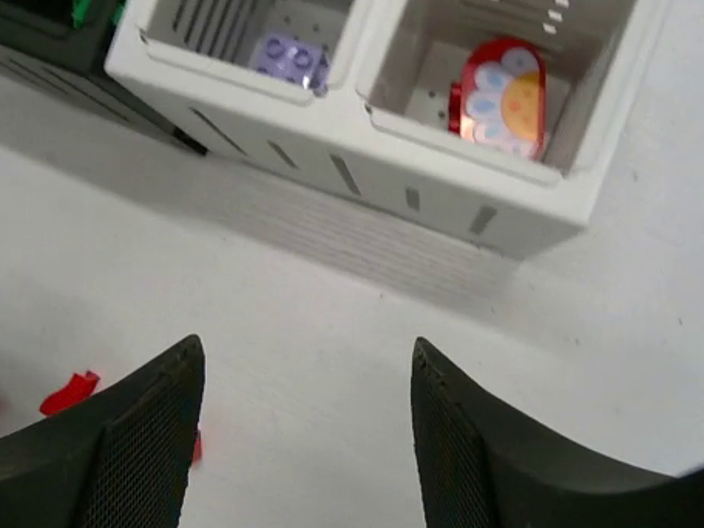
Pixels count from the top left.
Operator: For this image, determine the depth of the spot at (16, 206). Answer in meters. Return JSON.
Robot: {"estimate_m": 0.37}
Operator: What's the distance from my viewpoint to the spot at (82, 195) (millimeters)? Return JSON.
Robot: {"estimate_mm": 368}
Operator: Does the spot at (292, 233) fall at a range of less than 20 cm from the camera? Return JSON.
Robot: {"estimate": false}
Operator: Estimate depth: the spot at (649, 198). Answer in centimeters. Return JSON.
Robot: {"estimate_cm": 33}
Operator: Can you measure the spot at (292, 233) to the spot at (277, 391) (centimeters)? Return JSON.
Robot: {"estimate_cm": 9}
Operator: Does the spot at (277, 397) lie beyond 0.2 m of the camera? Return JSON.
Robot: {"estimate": true}
